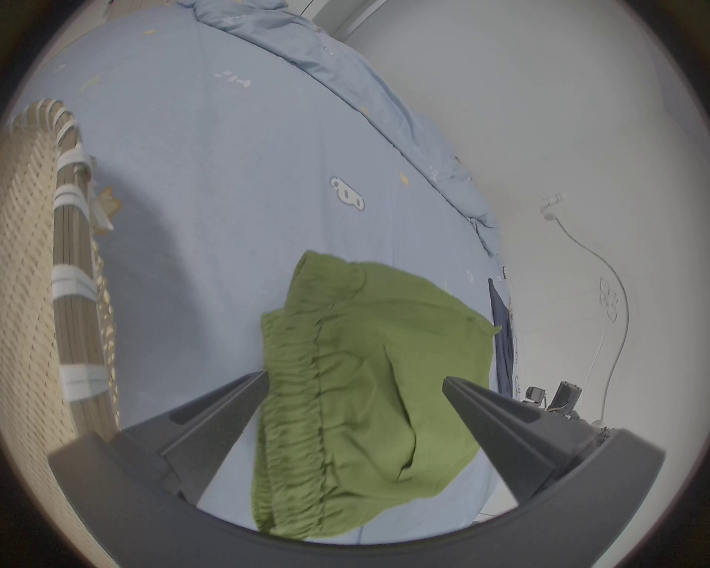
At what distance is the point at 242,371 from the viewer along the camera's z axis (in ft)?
0.336

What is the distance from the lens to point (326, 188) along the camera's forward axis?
193 mm

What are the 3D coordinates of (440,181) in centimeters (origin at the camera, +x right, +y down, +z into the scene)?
(24.1, -28.5, 46.9)

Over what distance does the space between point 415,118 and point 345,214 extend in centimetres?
44.3

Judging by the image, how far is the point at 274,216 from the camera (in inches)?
5.70

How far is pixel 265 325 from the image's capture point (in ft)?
0.385

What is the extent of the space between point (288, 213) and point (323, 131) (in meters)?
0.165

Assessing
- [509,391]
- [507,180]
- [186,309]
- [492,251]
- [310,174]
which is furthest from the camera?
[507,180]

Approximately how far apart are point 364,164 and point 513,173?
1.801 metres

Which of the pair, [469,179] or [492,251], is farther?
[492,251]

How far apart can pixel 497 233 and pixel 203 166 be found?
3.393 ft

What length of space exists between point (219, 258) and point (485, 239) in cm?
92.4

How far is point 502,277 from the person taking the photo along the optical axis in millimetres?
884

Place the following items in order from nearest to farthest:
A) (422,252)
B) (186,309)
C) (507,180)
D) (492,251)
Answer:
1. (186,309)
2. (422,252)
3. (492,251)
4. (507,180)

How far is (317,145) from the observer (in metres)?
0.204

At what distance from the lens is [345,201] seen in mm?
208

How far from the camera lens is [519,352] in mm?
761

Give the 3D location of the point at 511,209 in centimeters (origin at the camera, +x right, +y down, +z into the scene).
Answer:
(112.0, -53.4, 107.3)

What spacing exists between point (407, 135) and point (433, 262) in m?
0.341

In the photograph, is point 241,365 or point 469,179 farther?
point 469,179

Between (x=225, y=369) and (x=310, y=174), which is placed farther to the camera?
(x=310, y=174)

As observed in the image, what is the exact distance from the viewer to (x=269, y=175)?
0.150 metres

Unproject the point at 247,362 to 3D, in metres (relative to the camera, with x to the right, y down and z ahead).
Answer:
(-0.067, 0.050, 0.106)
